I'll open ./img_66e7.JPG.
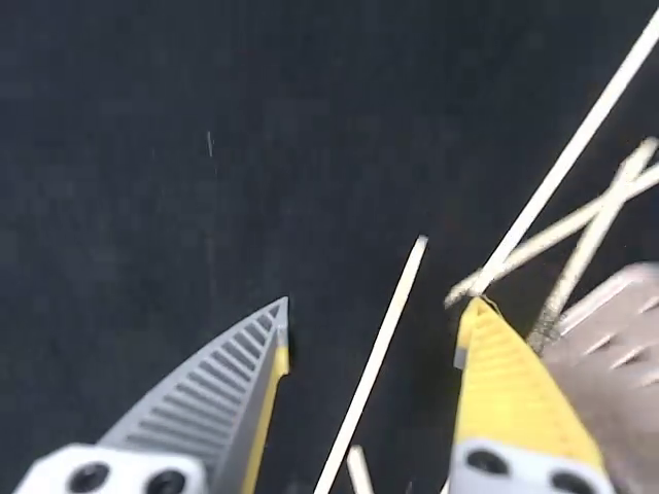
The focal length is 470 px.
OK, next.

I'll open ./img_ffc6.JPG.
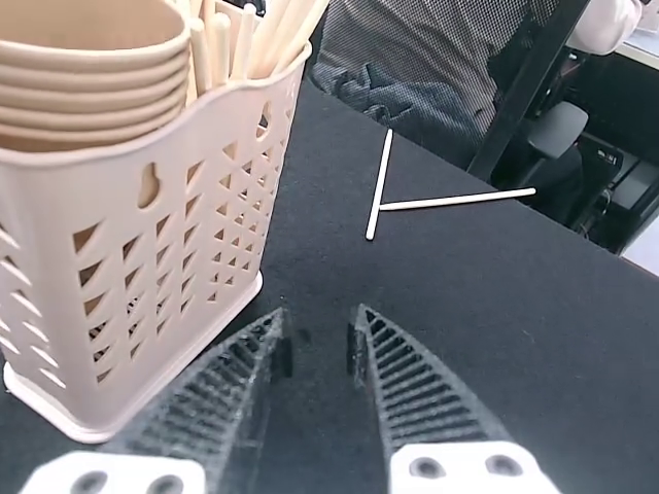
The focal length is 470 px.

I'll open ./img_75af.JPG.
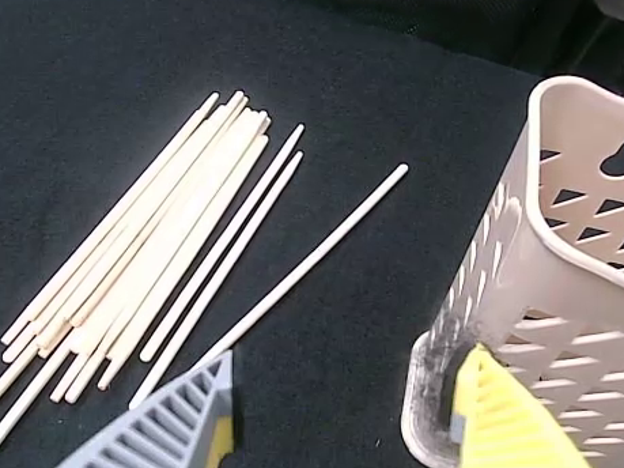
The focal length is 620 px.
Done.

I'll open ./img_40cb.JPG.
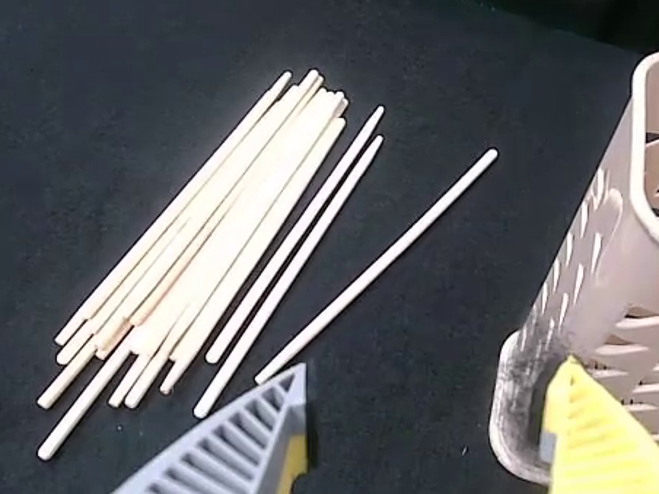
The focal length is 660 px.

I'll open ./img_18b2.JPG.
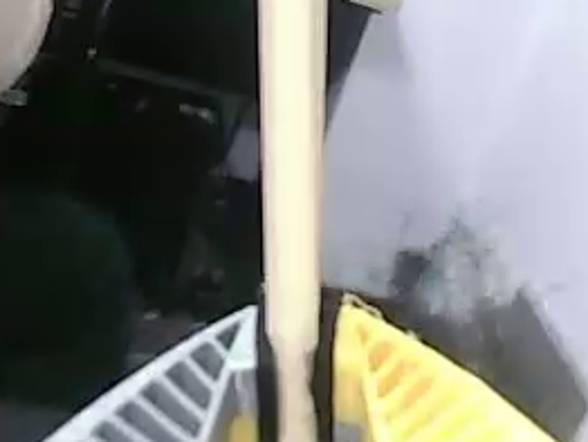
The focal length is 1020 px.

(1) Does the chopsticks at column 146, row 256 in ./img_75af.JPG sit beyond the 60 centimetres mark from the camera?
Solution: Nope
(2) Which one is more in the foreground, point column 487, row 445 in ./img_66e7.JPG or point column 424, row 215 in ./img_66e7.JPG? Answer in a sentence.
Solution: Out of point column 487, row 445 in ./img_66e7.JPG and point column 424, row 215 in ./img_66e7.JPG, closest to the camera is point column 487, row 445 in ./img_66e7.JPG.
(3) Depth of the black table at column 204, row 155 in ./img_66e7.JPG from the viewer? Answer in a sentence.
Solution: The depth at the black table at column 204, row 155 in ./img_66e7.JPG is 19.1 centimetres.
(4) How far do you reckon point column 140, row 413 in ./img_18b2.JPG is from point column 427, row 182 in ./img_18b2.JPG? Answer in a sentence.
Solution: The distance separating point column 140, row 413 in ./img_18b2.JPG and point column 427, row 182 in ./img_18b2.JPG is roughly 172.9 centimetres.
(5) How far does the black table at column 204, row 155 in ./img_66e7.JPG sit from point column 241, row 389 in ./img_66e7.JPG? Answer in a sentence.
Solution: Point column 241, row 389 in ./img_66e7.JPG and the black table at column 204, row 155 in ./img_66e7.JPG are 11.8 centimetres apart.
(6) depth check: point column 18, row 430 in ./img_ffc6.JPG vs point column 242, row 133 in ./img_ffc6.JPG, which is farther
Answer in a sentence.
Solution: Out of point column 18, row 430 in ./img_ffc6.JPG and point column 242, row 133 in ./img_ffc6.JPG, the one further from the camera is point column 18, row 430 in ./img_ffc6.JPG.
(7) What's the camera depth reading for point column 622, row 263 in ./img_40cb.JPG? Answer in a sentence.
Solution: Looking through the camera, point column 622, row 263 in ./img_40cb.JPG is about 16.1 centimetres away.
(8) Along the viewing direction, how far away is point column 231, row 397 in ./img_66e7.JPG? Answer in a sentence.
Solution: The z-distance from the camera to point column 231, row 397 in ./img_66e7.JPG is 9.6 centimetres.
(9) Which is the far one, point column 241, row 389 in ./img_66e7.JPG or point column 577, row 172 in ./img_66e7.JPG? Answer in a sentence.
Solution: Of point column 241, row 389 in ./img_66e7.JPG and point column 577, row 172 in ./img_66e7.JPG, the one farther from the camera is point column 577, row 172 in ./img_66e7.JPG.
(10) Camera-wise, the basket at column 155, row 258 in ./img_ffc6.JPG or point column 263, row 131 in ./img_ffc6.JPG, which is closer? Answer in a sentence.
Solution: For the basket at column 155, row 258 in ./img_ffc6.JPG versus point column 263, row 131 in ./img_ffc6.JPG, closer to the camera is the basket at column 155, row 258 in ./img_ffc6.JPG.
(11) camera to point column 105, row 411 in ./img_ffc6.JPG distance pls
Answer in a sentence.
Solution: The distance from the camera to point column 105, row 411 in ./img_ffc6.JPG is 21.2 centimetres.
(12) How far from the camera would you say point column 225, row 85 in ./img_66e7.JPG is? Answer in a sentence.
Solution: The camera sees point column 225, row 85 in ./img_66e7.JPG at a depth of 19.0 centimetres.
